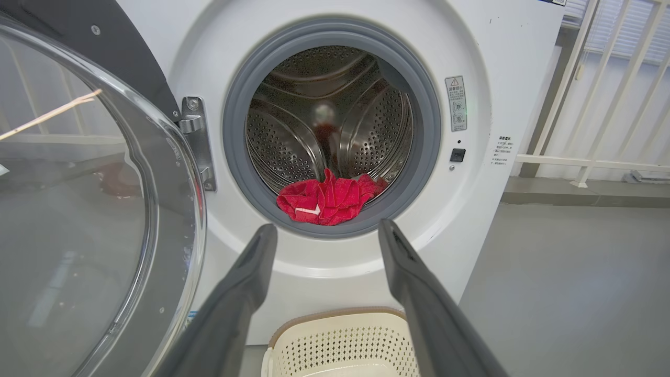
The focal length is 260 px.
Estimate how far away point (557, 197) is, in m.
1.173
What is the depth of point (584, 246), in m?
0.933
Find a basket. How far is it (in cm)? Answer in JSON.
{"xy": [352, 342], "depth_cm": 49.4}
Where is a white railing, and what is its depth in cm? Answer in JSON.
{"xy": [566, 156], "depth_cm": 121.6}
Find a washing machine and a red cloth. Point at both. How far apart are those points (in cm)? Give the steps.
Washing machine: at (378, 88), depth ≈ 61.0 cm
Red cloth: at (324, 203), depth ≈ 45.5 cm
Difference in the image plane ≈ 28.8 cm
Depth difference = 61.0 - 45.5 = 15.5 cm
Straight-line distance = sqrt(difference in the image plane^2 + depth difference^2) = sqrt(28.8^2 + 15.5^2) = 32.7 cm
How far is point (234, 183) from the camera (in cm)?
37.8
